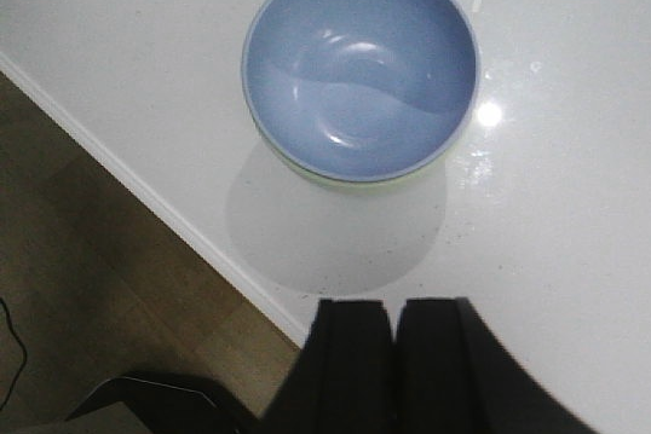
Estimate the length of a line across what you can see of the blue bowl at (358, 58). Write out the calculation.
Actual span ~ 13.4 cm
Edge pixels: (242, 70), (476, 70)
Apparent span = 476 - 242 = 234 px
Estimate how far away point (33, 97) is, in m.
0.423
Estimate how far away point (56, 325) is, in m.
1.123
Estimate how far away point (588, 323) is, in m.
0.354
